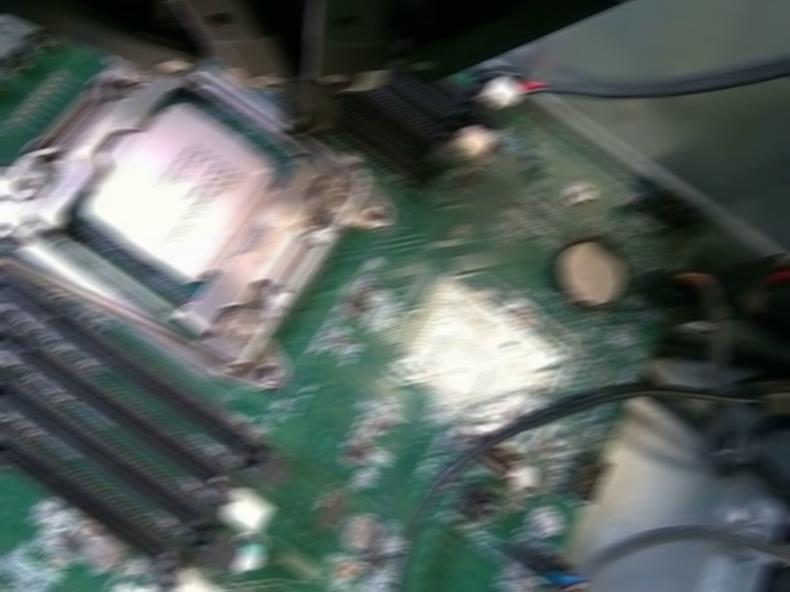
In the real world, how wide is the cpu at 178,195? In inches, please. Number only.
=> 1.5
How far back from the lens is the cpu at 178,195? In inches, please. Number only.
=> 5.8
